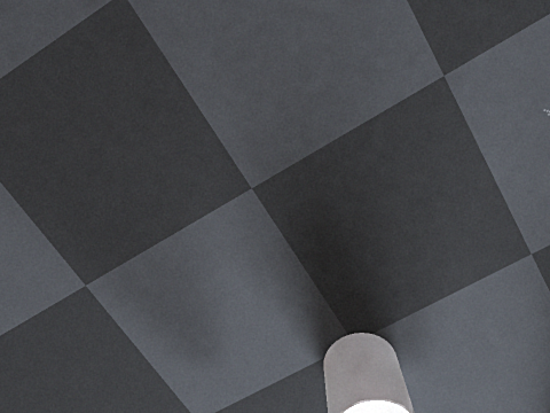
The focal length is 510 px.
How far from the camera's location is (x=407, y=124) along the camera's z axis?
12.4cm

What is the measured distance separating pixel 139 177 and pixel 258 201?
0.031 meters

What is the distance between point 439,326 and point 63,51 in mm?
120

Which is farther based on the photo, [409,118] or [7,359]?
[7,359]

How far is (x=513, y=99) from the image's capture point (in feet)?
0.397

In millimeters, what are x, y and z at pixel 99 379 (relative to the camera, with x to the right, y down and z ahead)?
(-52, 51, 152)

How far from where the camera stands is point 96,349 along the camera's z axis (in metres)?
0.148

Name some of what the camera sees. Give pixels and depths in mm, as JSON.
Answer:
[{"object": "cylinder", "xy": [364, 376], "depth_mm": 126}]

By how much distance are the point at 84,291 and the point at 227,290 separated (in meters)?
0.039

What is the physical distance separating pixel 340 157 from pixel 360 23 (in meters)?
0.032

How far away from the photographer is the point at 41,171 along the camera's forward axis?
131 mm

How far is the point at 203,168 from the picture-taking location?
5.08 inches

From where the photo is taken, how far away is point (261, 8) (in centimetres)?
11.6

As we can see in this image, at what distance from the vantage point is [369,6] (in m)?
0.115

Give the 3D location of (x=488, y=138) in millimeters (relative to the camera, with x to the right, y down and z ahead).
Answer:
(53, -17, 124)

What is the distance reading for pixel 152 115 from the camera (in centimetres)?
12.5
